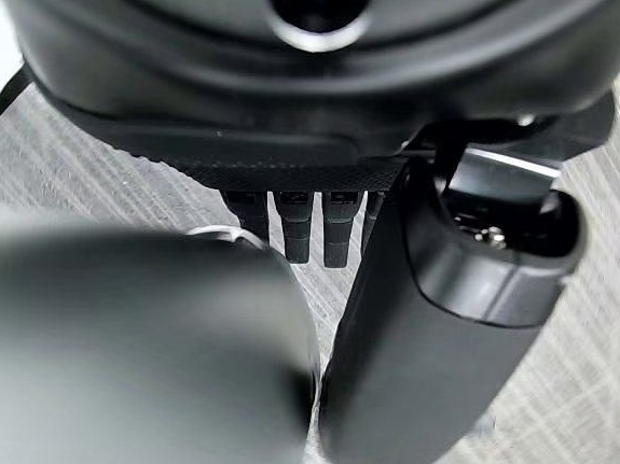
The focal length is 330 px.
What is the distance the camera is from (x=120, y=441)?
0.210ft

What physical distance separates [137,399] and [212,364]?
20mm

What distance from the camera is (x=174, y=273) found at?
0.092 metres

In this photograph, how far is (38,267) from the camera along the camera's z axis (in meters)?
0.072

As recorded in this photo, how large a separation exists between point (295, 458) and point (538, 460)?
884mm

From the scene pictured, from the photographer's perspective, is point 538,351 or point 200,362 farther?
point 538,351

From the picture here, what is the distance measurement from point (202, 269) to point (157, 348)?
1.08 inches

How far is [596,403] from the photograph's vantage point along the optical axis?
0.657m

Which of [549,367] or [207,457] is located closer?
[207,457]

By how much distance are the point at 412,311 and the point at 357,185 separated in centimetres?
3.9

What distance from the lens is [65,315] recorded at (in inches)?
2.67

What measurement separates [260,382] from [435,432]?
0.048 meters

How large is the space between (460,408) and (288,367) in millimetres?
53

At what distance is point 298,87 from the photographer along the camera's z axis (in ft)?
0.161

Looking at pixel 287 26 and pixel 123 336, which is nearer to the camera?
pixel 287 26

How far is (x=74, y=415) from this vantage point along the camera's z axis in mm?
60

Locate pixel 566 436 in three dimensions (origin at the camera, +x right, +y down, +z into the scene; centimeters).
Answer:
(56.2, 44.8, 66.9)

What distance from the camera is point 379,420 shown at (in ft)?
0.247

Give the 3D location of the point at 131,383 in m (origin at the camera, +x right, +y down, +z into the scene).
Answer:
(-0.038, 0.032, 0.069)

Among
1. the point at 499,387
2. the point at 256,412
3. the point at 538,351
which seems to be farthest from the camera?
the point at 538,351

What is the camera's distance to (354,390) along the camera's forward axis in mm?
76

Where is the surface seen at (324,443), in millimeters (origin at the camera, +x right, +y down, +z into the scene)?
(4, 62, 93)

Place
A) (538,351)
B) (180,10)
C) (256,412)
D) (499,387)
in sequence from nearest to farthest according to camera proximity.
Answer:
(180,10), (499,387), (256,412), (538,351)
